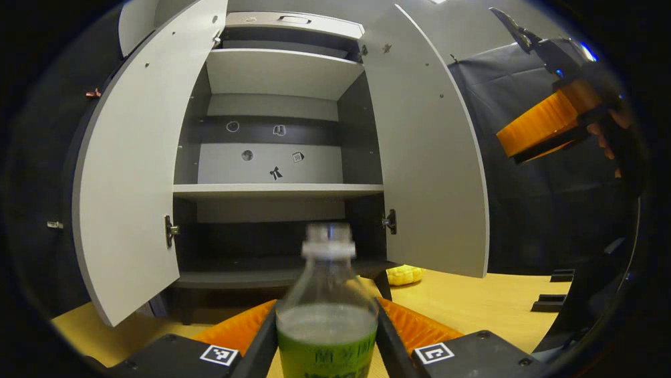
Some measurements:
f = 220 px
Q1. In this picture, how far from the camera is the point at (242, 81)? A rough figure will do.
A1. ~60 cm

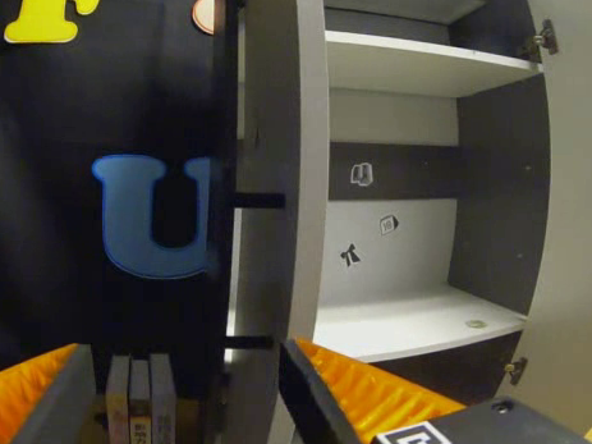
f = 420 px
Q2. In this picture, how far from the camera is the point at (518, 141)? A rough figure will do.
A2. ~64 cm

